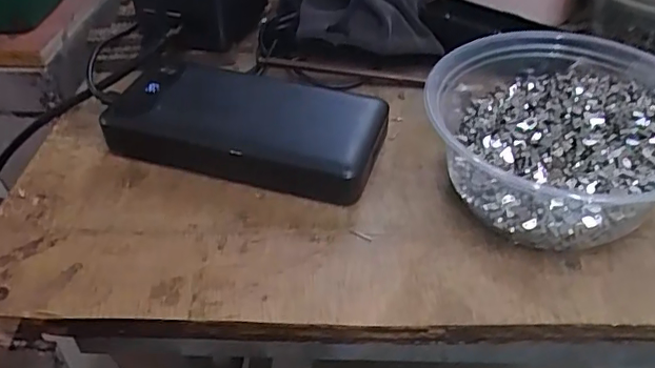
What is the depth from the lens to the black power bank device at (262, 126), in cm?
34.8
